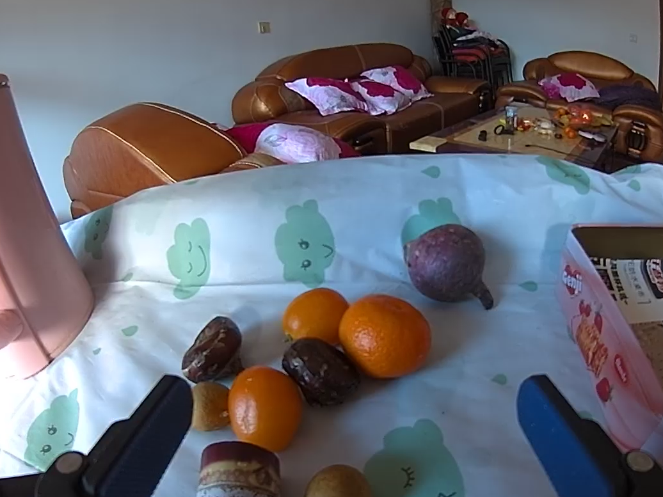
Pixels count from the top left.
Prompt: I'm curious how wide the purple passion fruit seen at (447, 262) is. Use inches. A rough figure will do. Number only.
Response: 2

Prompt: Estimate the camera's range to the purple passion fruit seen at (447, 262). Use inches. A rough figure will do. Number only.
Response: 9

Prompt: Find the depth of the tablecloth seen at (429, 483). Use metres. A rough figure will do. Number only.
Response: 0.15

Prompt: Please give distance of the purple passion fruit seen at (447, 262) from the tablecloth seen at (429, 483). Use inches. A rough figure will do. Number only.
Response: 5

